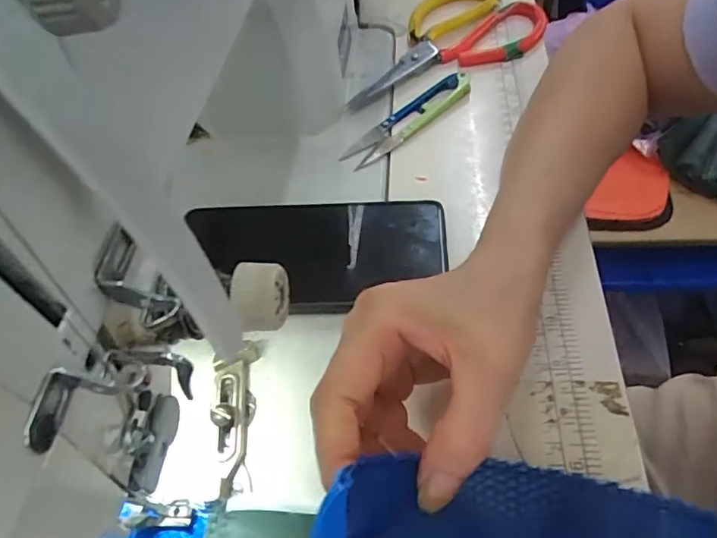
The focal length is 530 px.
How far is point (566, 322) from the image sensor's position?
27.7cm

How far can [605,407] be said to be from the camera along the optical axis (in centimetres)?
24.6

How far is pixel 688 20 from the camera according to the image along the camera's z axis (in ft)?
0.94

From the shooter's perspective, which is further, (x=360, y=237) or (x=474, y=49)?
(x=474, y=49)

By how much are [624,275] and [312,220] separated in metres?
0.43

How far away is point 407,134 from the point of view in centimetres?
38.1

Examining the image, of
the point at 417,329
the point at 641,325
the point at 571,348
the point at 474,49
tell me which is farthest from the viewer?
the point at 641,325

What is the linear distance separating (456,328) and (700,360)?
0.78 m

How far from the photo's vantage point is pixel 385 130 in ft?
1.27

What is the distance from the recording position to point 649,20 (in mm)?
318

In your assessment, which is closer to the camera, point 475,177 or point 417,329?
point 417,329

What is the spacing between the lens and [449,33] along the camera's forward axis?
0.45 metres

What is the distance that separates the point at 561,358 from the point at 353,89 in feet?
0.89

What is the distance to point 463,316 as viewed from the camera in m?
0.20

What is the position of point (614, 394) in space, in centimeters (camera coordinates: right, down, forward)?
(12.5, 6.1, 25.0)

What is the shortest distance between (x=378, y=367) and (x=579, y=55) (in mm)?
257

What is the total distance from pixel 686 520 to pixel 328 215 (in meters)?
0.24

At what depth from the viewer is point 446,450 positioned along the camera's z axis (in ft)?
0.59

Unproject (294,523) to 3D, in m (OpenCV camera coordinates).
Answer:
(-0.028, 0.110, 0.225)

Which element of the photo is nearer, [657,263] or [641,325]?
[657,263]

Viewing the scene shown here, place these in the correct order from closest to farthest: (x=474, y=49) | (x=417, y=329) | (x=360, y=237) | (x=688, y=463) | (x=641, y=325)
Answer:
(x=417, y=329)
(x=360, y=237)
(x=688, y=463)
(x=474, y=49)
(x=641, y=325)

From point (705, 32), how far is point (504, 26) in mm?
206

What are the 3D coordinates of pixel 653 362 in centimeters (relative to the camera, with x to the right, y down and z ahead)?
(42.0, 13.3, 72.4)
